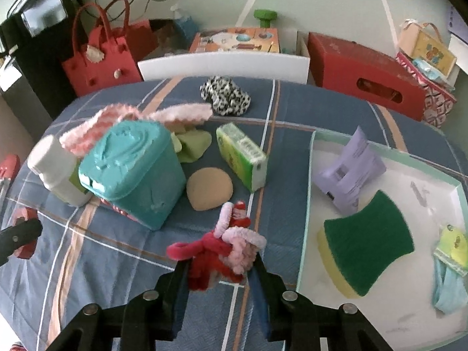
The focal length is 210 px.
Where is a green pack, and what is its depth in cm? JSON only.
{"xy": [240, 154], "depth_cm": 18.4}
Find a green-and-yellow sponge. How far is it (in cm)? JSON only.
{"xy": [367, 241], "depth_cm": 14.0}
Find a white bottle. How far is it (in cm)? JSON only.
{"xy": [54, 171], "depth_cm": 18.3}
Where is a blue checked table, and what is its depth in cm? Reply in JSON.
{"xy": [107, 268], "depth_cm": 19.2}
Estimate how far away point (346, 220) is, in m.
0.15
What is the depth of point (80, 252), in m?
0.20
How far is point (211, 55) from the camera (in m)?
0.35
